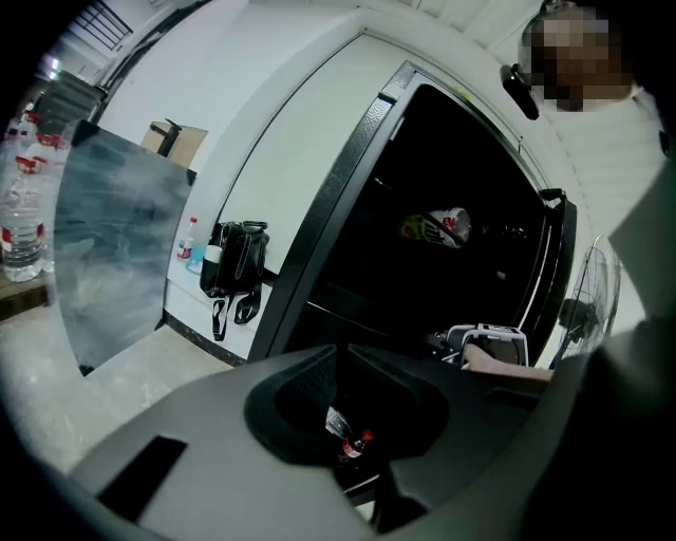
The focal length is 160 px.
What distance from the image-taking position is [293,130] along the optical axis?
684 mm

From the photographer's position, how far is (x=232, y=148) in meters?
0.581

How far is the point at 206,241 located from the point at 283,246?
46.7 centimetres

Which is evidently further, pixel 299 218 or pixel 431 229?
pixel 299 218

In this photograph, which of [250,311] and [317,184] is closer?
[250,311]

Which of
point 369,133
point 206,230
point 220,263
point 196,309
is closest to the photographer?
point 369,133

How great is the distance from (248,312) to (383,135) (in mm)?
708

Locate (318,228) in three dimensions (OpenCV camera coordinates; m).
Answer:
(-0.019, -0.035, 0.136)

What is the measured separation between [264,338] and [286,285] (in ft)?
0.209

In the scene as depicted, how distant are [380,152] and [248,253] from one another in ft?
1.975

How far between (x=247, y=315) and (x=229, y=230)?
34.5cm

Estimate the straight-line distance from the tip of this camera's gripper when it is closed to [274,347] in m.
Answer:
0.089

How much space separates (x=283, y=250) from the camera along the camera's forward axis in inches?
30.38

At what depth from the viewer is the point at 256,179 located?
2.353 ft

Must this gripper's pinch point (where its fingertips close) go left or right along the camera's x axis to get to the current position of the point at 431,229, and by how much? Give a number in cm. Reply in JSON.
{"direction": "right", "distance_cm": 18.9}

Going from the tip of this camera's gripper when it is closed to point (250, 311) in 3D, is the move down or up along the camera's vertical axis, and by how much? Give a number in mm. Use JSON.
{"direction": "down", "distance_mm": 123}

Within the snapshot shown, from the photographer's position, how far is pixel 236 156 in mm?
636

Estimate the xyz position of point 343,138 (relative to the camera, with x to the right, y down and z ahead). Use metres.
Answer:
(0.020, -0.684, 0.700)

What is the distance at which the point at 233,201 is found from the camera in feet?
2.389

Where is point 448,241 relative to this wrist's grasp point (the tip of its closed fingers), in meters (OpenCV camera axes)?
(0.211, -0.109, 0.174)

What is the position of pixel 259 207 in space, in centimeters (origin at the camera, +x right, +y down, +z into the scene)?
(-41.5, -31.6, 73.8)

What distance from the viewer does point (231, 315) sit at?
58.5cm

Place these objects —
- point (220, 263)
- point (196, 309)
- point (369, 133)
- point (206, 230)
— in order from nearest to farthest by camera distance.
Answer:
1. point (369, 133)
2. point (220, 263)
3. point (196, 309)
4. point (206, 230)

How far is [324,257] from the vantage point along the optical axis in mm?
139

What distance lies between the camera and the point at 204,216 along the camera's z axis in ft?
2.095

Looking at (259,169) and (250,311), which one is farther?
(259,169)

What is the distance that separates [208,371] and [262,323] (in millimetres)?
808
